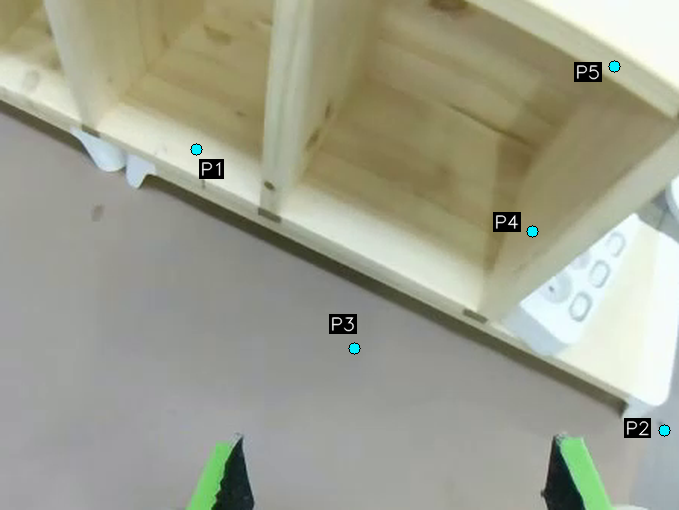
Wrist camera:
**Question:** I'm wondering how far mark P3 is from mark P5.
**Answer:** 33.8 cm

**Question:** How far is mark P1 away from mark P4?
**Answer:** 28.4 cm

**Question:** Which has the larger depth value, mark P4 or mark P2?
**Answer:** mark P2

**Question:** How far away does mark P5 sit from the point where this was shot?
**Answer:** 20.4 cm

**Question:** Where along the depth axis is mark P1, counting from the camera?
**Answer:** 46.1 cm

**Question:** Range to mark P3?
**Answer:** 48.1 cm

